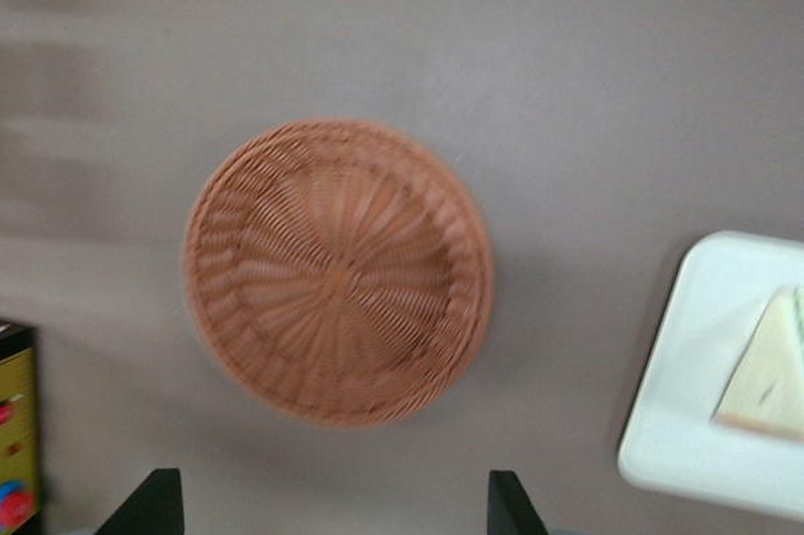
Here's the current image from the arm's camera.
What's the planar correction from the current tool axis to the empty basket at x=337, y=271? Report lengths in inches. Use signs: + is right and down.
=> -1.0, -1.2
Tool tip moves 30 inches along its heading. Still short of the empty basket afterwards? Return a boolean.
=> false
